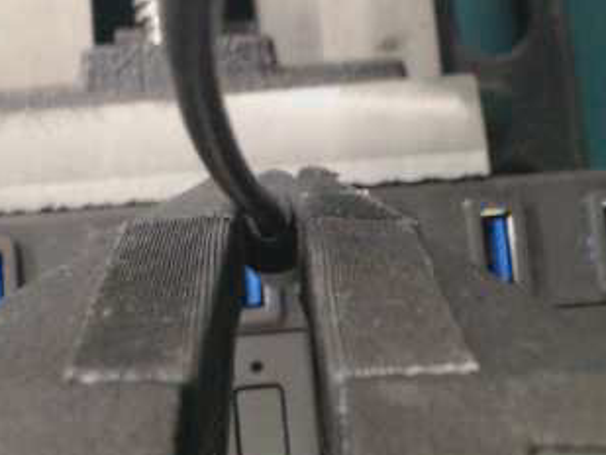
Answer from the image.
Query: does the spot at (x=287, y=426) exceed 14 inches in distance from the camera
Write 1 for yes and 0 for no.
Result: 0
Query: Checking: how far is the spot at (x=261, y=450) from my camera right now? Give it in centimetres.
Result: 20.2 centimetres.
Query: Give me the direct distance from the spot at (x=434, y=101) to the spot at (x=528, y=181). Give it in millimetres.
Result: 21 millimetres.
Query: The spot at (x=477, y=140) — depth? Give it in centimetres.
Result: 21.2 centimetres.
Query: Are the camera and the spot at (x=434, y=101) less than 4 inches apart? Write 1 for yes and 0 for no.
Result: 0
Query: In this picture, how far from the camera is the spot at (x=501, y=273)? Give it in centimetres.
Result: 21.1 centimetres.
